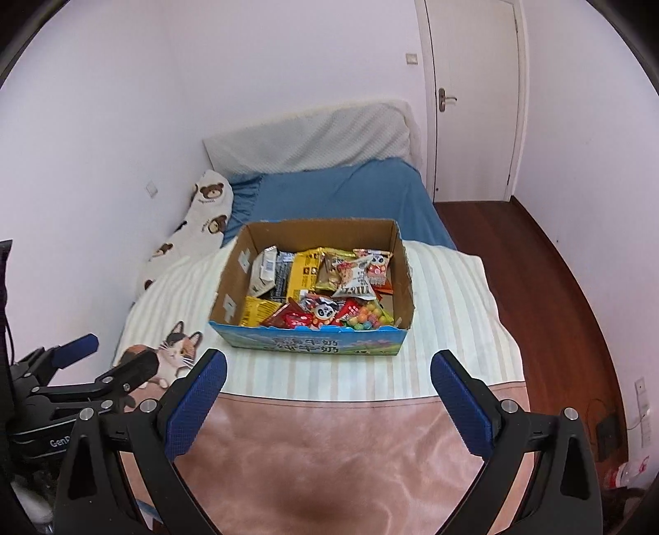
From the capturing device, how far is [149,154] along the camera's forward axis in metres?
1.04

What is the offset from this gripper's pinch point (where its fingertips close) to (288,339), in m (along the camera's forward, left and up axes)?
(0.264, 0.063, -0.065)

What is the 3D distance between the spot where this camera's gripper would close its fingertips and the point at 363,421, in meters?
0.32

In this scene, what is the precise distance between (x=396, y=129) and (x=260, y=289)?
158.7cm

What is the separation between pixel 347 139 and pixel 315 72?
542 mm

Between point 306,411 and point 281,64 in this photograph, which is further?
point 281,64

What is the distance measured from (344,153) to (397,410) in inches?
65.59

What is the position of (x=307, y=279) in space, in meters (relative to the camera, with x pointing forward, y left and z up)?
(0.499, 0.037, -0.007)

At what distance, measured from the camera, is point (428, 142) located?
1.64 m

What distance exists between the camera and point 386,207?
1.24m

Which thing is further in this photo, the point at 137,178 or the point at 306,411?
the point at 137,178

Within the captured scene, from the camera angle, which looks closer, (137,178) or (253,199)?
(137,178)

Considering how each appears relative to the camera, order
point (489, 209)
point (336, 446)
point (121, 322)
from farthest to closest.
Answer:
point (489, 209)
point (121, 322)
point (336, 446)

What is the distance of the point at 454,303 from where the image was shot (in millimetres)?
468

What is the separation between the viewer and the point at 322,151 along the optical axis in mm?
1624

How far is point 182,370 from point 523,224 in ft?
8.15

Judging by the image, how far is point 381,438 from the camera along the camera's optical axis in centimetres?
34.2

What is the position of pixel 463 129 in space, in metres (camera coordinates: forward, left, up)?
(1.518, -1.065, 1.139)

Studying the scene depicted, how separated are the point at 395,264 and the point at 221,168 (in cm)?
172.1

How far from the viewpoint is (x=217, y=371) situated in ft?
0.33

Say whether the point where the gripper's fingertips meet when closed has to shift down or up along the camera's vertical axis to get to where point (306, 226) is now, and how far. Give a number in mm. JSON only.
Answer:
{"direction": "up", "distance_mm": 138}

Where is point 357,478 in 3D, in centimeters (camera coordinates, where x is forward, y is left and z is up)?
(30.4, -4.9, -32.1)

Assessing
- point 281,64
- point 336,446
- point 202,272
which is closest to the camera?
point 336,446

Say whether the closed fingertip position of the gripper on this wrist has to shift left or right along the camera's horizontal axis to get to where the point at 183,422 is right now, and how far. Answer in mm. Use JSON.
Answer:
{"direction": "left", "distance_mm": 52}

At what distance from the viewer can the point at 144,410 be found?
0.203 feet

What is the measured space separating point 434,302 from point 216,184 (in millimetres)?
1509

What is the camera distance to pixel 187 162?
4.604 ft
